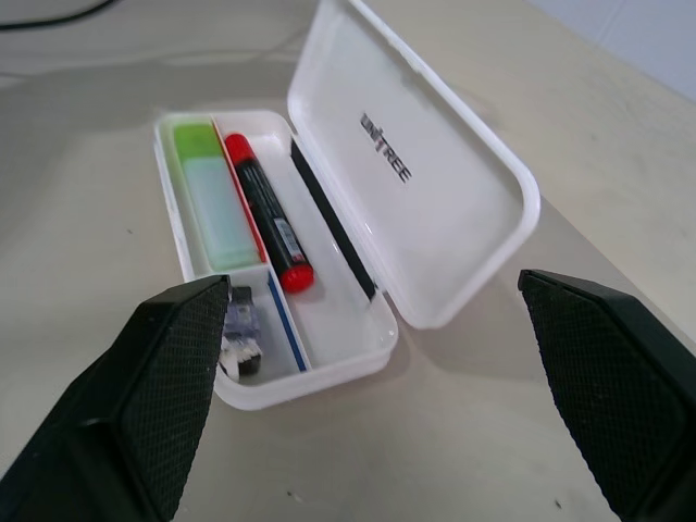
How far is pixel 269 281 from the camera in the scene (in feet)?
0.709

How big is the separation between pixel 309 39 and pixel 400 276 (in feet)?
0.553

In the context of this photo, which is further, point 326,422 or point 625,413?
point 326,422

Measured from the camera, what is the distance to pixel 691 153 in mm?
430

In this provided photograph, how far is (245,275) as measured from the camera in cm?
21.1

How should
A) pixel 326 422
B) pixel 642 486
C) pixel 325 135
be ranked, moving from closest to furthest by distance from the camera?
1. pixel 642 486
2. pixel 326 422
3. pixel 325 135

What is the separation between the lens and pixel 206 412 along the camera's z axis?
8.5cm

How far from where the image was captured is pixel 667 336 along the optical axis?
67 mm

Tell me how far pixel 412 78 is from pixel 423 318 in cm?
11.7

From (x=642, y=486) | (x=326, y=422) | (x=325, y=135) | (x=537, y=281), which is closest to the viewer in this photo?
(x=642, y=486)

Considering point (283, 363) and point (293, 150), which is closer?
point (283, 363)

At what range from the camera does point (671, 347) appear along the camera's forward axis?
0.065 metres

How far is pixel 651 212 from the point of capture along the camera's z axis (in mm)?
347

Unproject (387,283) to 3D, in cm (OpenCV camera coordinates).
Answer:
(2.4, 1.2, 22.9)

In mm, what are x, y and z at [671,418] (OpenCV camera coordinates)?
(45, 22, 58)

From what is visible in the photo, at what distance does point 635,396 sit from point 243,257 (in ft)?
0.597

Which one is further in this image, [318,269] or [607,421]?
[318,269]

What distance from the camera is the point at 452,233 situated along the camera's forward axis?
7.63 inches

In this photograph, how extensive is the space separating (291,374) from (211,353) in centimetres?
10.8

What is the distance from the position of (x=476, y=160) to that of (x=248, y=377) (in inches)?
5.34

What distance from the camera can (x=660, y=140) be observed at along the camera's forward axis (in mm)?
443

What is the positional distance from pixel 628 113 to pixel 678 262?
0.831 feet

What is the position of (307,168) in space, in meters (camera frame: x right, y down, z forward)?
(-0.023, -0.061, 0.281)
